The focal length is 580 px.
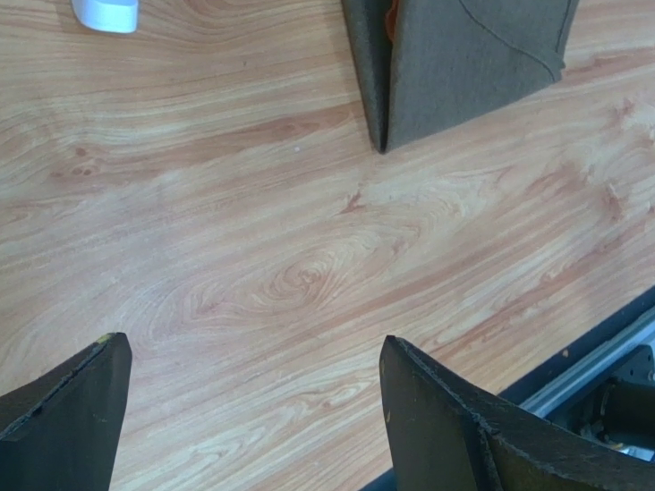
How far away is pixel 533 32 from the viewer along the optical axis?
0.564 metres

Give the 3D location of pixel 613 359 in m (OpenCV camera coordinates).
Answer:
(0.297, 0.121, 0.642)

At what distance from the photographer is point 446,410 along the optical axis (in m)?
0.098

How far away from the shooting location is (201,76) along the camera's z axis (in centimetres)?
35.2

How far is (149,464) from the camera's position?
325 millimetres

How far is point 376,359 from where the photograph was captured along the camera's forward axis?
439mm

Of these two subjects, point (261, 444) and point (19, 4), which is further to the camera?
point (261, 444)

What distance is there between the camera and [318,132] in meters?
0.408

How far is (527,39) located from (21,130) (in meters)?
0.450

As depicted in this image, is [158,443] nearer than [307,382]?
Yes

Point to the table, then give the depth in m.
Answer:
[214,244], 0.355 m

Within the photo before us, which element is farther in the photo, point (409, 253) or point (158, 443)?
point (409, 253)

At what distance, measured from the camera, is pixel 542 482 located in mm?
67

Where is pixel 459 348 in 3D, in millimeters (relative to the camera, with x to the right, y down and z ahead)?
(108, 86, 498)

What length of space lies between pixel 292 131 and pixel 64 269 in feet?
0.575

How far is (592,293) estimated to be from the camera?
2.054 feet

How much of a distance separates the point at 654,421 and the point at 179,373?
46.6 cm

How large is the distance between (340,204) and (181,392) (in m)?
0.171
